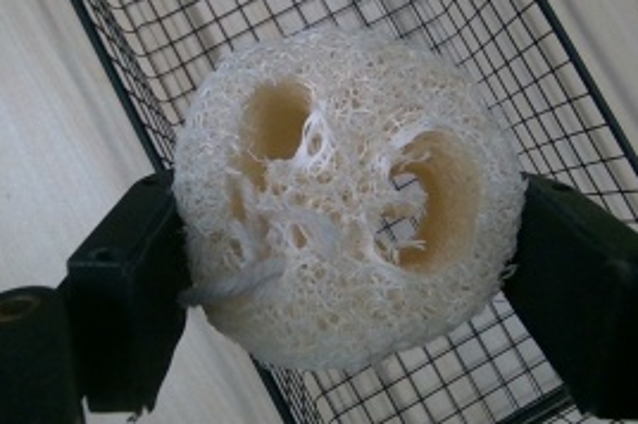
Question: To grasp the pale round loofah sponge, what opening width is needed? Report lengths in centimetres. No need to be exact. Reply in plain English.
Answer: Somewhere near 5 cm.

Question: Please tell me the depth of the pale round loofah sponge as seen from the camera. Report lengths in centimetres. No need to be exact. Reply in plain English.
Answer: Estimated at 7 cm.

